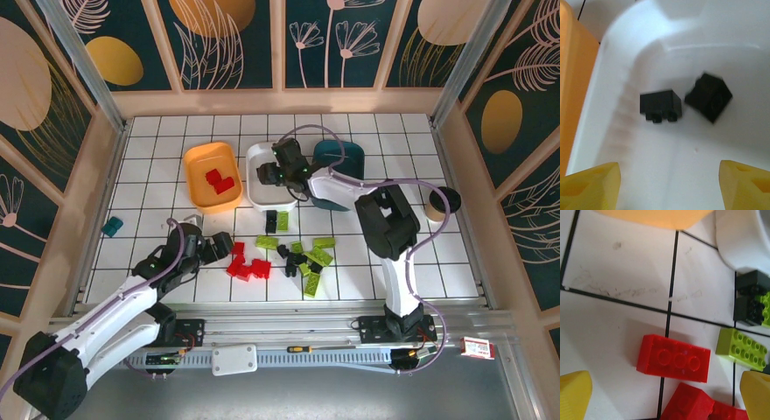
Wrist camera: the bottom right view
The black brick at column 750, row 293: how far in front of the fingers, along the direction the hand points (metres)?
Approx. 0.143 m.

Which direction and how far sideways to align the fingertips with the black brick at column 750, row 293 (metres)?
0.111 m to the right.

